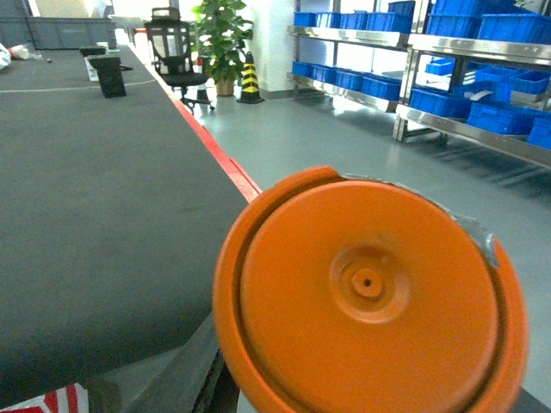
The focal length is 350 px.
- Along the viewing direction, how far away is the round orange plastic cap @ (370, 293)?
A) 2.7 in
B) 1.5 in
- A
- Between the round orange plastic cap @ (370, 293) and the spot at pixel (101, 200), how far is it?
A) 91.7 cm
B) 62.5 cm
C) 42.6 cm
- B
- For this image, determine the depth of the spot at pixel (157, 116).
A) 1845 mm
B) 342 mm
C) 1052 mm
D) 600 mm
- C
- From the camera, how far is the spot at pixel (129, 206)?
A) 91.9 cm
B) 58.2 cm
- B
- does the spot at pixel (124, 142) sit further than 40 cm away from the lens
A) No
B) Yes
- B
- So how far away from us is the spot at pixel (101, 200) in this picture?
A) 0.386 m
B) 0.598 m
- B
